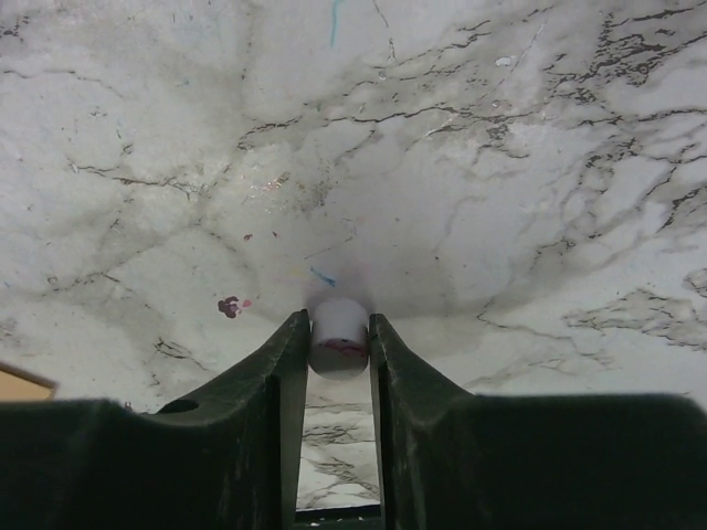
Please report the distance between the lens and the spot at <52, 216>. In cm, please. 13.4 cm
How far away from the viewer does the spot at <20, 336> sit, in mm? 162 mm
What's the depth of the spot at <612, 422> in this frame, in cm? 3.3 cm
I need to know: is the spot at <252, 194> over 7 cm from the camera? yes
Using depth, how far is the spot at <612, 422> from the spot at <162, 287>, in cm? 14.6 cm
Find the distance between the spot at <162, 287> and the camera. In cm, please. 14.9 cm
